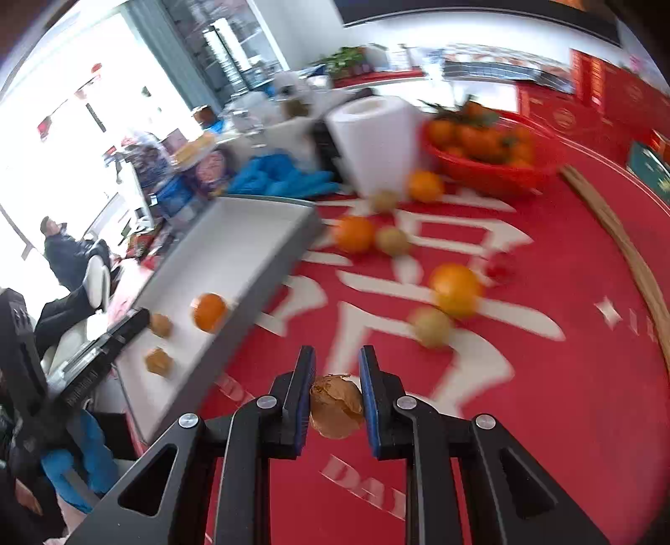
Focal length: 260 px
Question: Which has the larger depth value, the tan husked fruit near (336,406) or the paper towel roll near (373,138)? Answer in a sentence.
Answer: Between the tan husked fruit near (336,406) and the paper towel roll near (373,138), the one lying at greater depth is the paper towel roll.

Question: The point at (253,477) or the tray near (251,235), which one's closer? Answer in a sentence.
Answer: Looking at the tray near (251,235) and the point at (253,477), the camera sits closer to the point at (253,477).

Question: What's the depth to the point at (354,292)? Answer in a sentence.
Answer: The point at (354,292) appears at a camera distance of 20.7 cm.

